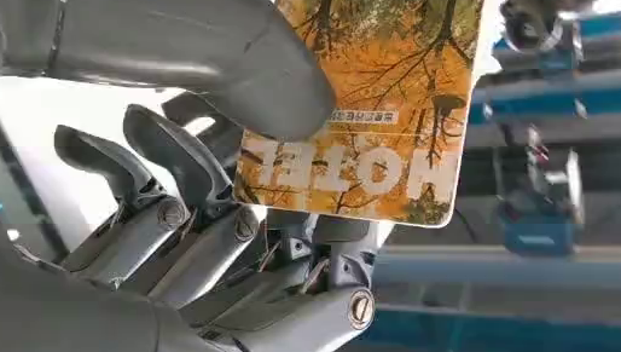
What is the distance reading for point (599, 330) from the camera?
178.9 cm

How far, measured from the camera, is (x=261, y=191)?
13.7 cm

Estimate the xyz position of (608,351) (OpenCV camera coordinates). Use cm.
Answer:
(105.5, 62.1, 179.7)

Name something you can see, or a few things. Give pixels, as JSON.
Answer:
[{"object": "card", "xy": [377, 53]}]

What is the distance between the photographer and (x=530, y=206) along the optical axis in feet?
6.496

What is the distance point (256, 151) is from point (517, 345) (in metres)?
2.101

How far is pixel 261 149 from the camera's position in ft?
0.457

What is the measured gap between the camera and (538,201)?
196.9cm

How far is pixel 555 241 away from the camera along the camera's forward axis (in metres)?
1.889

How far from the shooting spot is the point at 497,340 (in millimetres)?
2002

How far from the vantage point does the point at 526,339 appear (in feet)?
6.360

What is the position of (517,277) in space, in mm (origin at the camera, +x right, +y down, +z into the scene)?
(884, 433, 2192)
